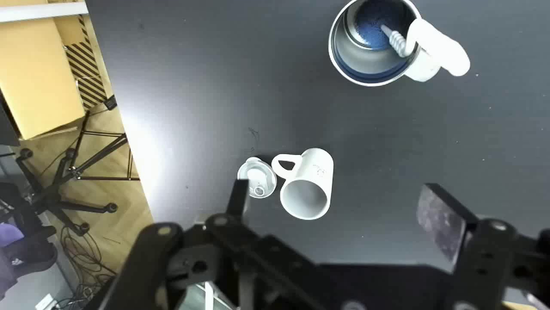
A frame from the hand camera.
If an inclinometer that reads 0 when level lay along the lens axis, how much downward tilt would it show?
57°
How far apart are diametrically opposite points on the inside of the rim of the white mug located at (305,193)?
0.076 m
